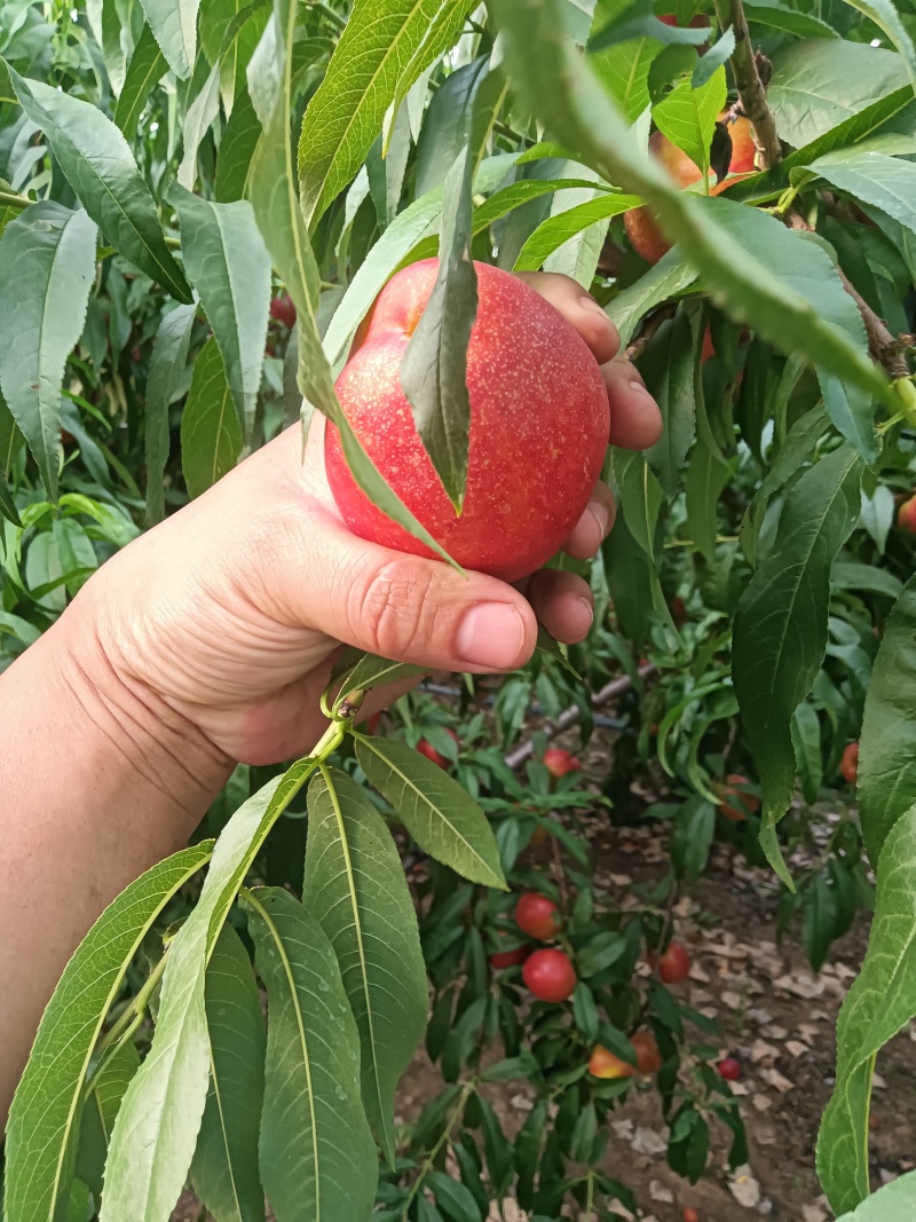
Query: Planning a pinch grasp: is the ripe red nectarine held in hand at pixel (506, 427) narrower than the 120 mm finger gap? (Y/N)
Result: Y
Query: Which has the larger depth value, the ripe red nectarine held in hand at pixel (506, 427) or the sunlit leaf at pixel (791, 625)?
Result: The sunlit leaf is the more distant one.
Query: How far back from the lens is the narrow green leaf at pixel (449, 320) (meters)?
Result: Looks like 0.228 m.
